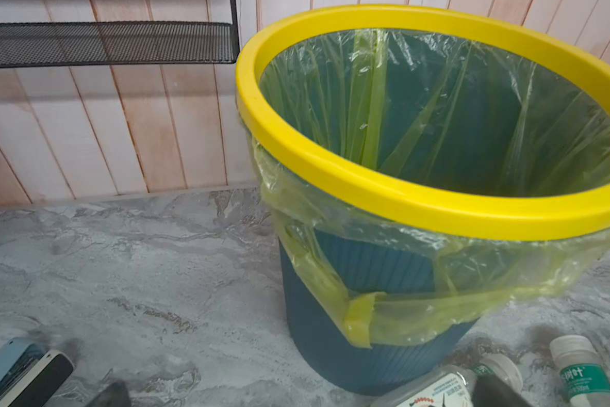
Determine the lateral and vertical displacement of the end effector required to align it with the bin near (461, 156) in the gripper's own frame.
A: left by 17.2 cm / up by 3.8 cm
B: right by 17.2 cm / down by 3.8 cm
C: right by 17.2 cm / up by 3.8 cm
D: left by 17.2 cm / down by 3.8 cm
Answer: B: right by 17.2 cm / down by 3.8 cm
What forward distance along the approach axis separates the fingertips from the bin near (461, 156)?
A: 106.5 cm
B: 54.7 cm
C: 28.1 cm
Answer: C: 28.1 cm
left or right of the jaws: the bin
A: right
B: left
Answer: A: right
